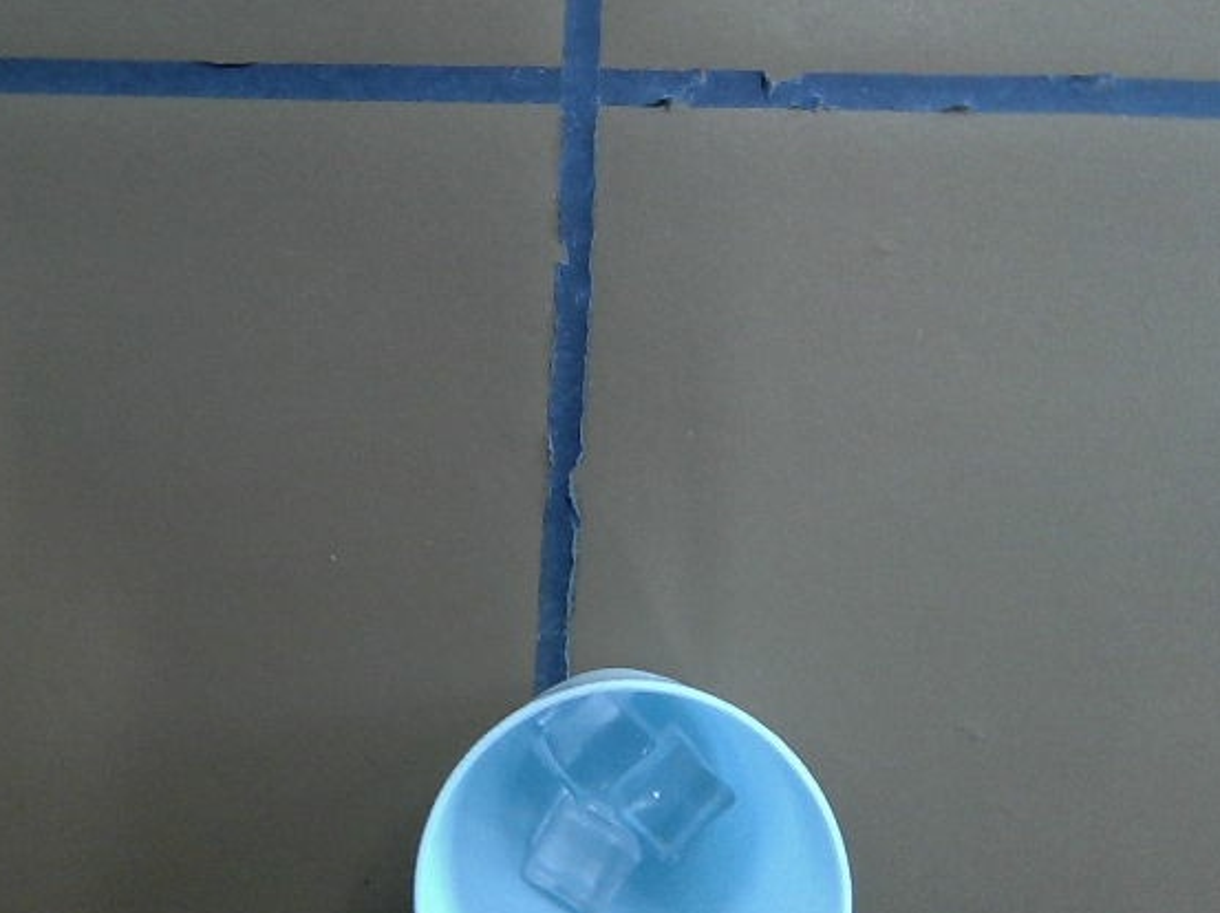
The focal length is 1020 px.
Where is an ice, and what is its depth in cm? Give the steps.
Position in the image: (581, 861)
Endpoints: (539, 828), (622, 882)
Size in pixels = sqrt((622 - 539)**2 + (882 - 828)**2) = 99 px
Actual size ~ 2.4 cm
Depth = focal length * actual size / size in pixels = 1020 * 2.4 / 99 = 24.7 cm
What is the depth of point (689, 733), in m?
0.25
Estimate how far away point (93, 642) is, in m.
0.27
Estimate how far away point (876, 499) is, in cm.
26.2
